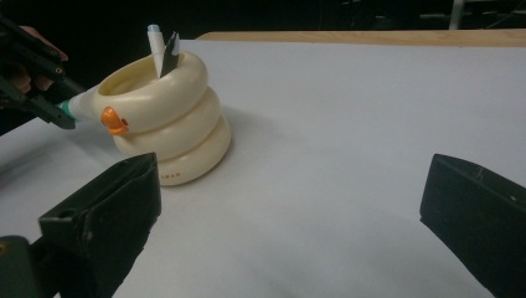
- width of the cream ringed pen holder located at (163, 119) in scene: 9.4 cm
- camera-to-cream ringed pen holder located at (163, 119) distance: 20.7 cm
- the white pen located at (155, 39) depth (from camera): 24.5 cm
